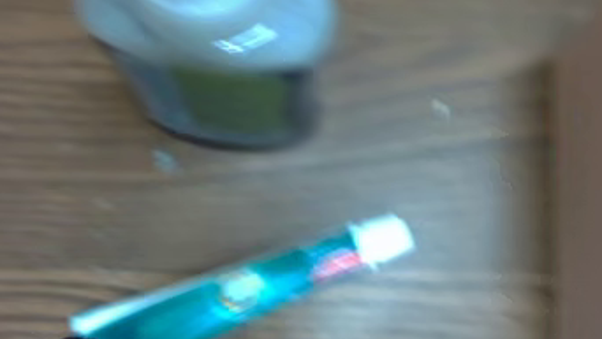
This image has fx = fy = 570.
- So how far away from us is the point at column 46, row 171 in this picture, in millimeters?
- about 276 mm
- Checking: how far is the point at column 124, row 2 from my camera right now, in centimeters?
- about 18.2 cm
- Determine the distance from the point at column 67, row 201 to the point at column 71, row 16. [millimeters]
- about 93 mm
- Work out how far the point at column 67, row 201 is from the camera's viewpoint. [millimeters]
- about 273 mm
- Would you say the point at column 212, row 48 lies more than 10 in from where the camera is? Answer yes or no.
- no
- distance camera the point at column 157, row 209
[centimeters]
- about 27.3 cm
